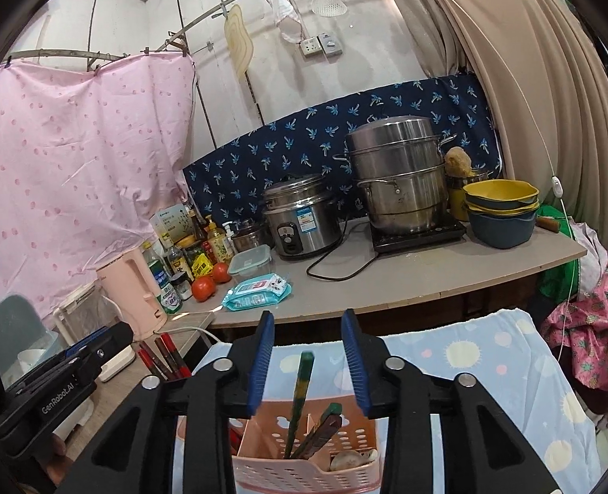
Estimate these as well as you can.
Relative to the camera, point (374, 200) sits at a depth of 66.6 cm.
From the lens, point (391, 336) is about 42.0 cm away.
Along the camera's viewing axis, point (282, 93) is 99.0 cm out.
